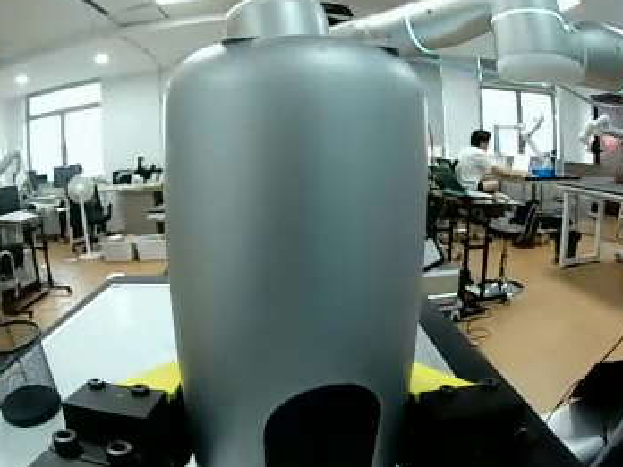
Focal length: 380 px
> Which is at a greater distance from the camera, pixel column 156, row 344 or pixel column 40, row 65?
pixel column 40, row 65
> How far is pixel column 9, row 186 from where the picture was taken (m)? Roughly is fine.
2.2
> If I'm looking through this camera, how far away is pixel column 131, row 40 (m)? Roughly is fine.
3.6
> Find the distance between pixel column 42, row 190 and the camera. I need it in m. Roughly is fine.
5.0
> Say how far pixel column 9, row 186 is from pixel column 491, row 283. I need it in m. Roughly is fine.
3.7
